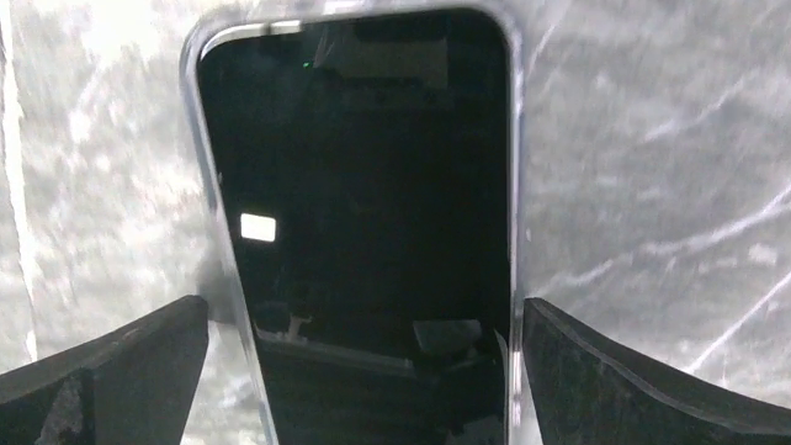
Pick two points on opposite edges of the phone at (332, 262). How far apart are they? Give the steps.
Actual span ≈ 7.9 cm
Edges: (227, 272), (514, 247)
Span in pixels = √((514 - 227)² + (272 - 247)²) = 288 px
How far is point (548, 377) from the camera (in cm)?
12.0
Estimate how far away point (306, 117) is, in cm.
12.9
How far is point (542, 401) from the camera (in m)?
0.125
